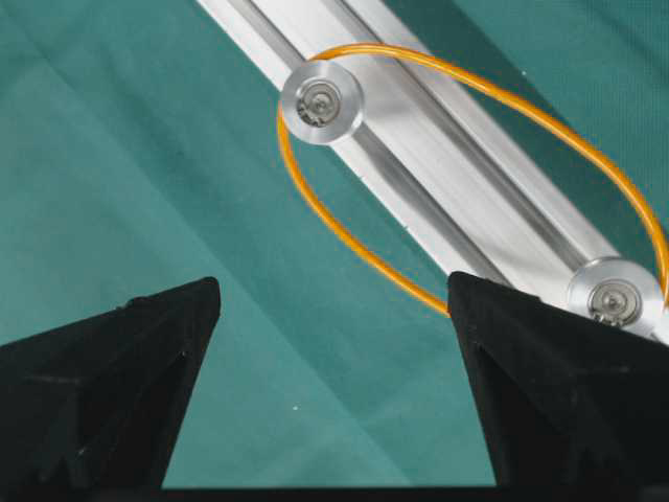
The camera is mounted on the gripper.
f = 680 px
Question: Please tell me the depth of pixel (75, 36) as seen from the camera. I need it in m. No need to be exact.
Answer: 0.37

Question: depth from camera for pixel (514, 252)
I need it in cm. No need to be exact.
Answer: 30

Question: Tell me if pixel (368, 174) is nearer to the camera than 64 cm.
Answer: Yes

